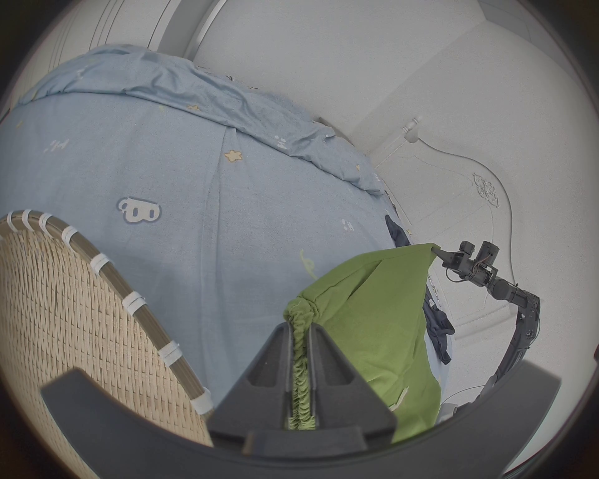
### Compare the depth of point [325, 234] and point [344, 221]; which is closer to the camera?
point [325, 234]

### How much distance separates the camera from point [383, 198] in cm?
87.9

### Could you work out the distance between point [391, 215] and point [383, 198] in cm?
14.1

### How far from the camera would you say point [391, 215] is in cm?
79.5

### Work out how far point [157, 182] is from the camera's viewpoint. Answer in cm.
15.5

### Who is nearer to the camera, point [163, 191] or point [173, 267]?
point [173, 267]

